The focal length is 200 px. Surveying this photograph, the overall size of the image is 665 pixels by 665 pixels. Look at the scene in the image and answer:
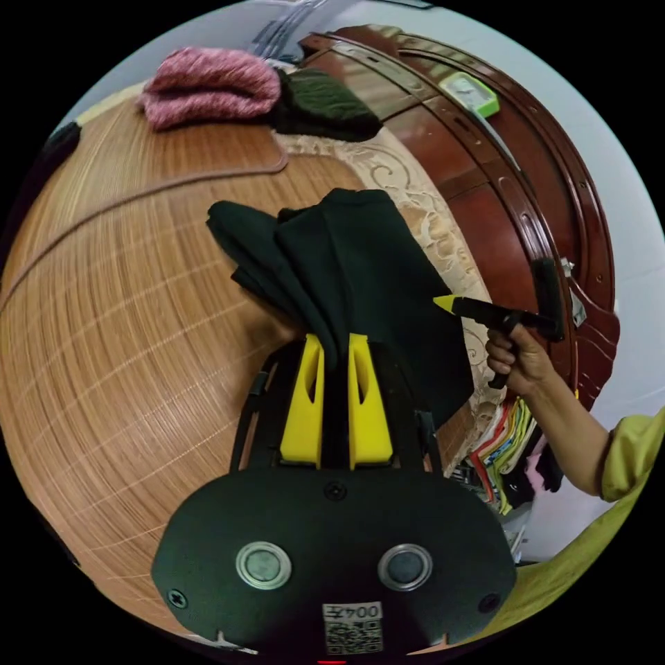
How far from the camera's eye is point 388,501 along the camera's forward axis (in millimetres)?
43

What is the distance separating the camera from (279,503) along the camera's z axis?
0.042 meters

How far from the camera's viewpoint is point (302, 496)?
0.044 meters
